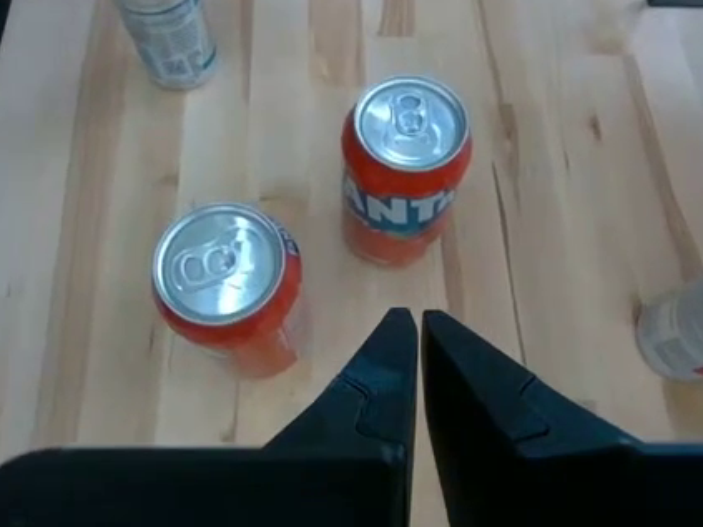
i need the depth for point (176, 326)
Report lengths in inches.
9 inches
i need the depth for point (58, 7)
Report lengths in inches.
17 inches
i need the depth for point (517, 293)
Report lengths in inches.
14 inches
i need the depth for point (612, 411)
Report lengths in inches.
13 inches
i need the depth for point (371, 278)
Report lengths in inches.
14 inches
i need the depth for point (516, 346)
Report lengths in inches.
13 inches
